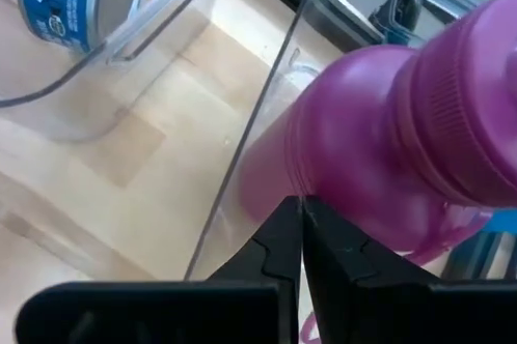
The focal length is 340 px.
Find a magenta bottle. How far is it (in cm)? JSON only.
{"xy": [439, 133], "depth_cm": 8.4}
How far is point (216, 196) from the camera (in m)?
0.23
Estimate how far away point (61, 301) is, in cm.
3.5
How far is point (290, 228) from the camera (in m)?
0.08
